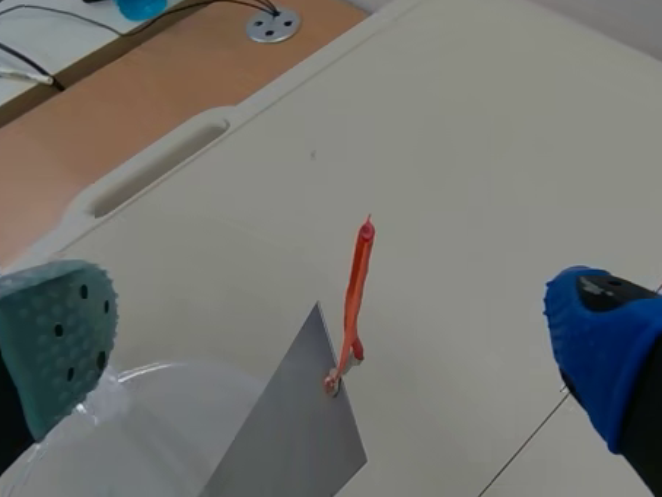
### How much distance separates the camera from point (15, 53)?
Approx. 79.7 centimetres

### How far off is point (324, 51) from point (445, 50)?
Approx. 8.4 centimetres

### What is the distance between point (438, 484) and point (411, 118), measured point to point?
Approx. 21.9 centimetres

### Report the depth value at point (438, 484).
Approx. 23.4 centimetres

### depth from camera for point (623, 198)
Approx. 29.9 centimetres

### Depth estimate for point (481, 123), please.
Approx. 34.7 centimetres

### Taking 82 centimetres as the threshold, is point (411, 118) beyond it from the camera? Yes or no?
No

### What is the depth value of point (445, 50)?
Approx. 38.9 centimetres

